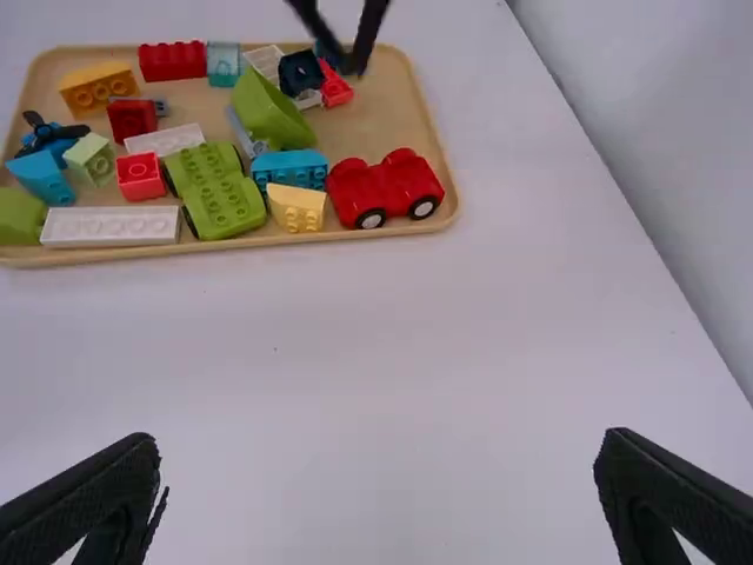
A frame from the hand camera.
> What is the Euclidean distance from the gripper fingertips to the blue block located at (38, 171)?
About 38.1 centimetres
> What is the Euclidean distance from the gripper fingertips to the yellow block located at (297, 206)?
About 28.8 centimetres
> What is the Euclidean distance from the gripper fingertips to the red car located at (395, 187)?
About 31.4 centimetres
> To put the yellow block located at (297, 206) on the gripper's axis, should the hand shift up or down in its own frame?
Down
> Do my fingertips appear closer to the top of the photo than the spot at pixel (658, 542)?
Yes
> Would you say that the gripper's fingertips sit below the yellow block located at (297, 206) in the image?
Yes
